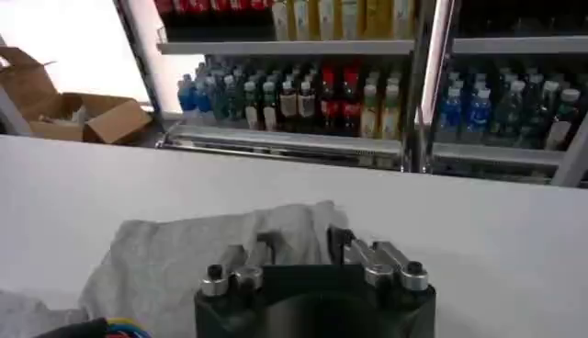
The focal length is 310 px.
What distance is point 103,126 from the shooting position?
1.04m

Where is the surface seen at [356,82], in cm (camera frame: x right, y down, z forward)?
(17.8, -27.7, 91.0)

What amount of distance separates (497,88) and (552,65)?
0.14 meters

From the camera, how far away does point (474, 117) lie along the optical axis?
2.759ft

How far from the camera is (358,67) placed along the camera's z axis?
3.065 ft

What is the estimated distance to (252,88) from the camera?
97.6 cm

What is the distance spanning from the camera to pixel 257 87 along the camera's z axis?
3.208 ft

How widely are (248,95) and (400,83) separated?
475 mm

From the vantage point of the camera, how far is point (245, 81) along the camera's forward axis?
1012 millimetres

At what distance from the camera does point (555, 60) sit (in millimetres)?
831

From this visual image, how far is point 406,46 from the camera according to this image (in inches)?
30.23

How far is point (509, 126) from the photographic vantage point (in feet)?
2.74

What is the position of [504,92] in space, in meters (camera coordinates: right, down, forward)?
(0.571, -0.227, 0.829)

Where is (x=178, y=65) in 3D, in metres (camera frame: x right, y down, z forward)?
(-0.437, -0.400, 1.113)
